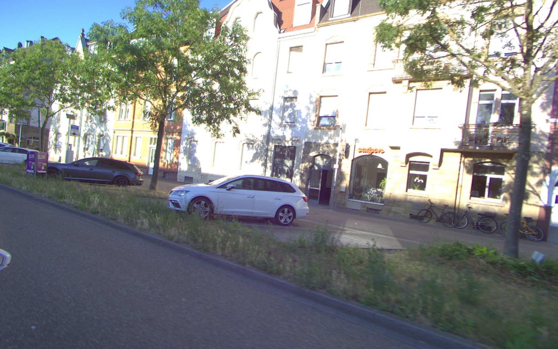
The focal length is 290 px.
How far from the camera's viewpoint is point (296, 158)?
62.4 feet

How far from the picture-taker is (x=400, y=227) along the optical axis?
12.1 metres

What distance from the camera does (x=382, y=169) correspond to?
59.2 ft

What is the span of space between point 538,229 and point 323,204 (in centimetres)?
1059

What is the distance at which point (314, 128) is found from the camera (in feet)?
60.4

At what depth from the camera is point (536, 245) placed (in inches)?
444

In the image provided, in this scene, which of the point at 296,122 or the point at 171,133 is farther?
the point at 171,133

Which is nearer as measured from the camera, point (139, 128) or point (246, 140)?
point (246, 140)

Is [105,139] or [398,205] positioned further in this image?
[105,139]

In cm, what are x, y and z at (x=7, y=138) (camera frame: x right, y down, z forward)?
(-4578, -713, 4812)

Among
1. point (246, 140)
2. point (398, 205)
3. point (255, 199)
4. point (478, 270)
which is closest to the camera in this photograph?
point (478, 270)

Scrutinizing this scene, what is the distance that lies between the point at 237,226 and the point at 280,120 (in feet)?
45.5

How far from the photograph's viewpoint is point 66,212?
7567 mm

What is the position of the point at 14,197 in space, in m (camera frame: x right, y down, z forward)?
(-8.20, 0.45, 8.85)

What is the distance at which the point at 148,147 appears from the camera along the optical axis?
90.6ft

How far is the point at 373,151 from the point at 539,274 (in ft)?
37.0

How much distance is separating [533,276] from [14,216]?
10609 mm

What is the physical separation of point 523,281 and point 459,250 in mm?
1318

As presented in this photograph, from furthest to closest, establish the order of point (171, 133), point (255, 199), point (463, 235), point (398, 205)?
point (171, 133) > point (398, 205) > point (463, 235) > point (255, 199)

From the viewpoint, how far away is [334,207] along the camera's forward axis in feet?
57.5

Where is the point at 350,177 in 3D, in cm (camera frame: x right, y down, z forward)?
(420, -28, 1707)

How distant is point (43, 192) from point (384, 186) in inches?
600

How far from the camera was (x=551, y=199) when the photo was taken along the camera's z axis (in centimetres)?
1260
